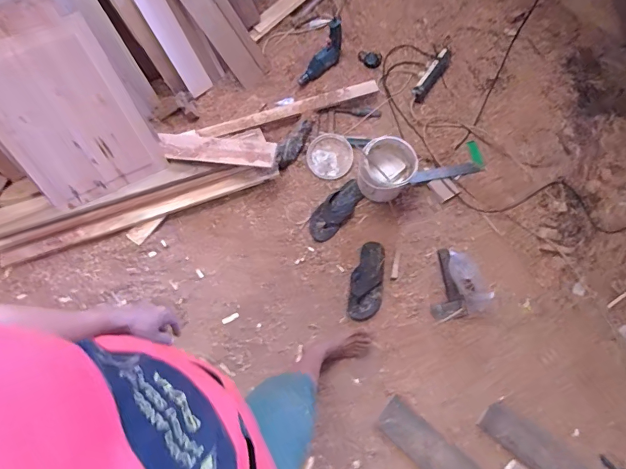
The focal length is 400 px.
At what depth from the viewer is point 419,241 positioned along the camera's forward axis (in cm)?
156.3

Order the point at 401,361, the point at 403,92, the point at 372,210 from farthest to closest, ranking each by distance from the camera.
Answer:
1. the point at 403,92
2. the point at 372,210
3. the point at 401,361

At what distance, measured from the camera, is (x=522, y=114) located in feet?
5.77

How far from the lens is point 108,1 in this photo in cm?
163.0

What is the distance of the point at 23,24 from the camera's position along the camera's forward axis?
119.1cm

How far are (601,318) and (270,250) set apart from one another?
1263mm

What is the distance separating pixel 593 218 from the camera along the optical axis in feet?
5.21

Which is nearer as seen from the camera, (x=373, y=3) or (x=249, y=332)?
(x=249, y=332)

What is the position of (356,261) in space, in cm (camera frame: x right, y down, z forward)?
(16.8, 10.5, 152.7)

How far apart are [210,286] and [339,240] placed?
20.58 inches

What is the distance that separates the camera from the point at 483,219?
1.61 meters

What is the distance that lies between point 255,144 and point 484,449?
1.34 m

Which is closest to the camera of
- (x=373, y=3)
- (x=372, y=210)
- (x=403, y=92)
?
(x=372, y=210)

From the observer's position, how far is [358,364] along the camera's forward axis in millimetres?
1438

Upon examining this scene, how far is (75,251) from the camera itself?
1.59 meters

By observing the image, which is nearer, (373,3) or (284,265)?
(284,265)

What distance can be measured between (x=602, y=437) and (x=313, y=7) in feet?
7.11

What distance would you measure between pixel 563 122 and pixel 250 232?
4.766 ft

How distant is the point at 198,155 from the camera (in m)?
1.51

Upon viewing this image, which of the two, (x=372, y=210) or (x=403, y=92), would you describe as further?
(x=403, y=92)

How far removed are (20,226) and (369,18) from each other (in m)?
1.78

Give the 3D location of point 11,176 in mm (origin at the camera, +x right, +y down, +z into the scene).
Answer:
(-1192, -232, 1607)

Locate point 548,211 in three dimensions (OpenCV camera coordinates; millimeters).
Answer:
(957, -94, 1602)
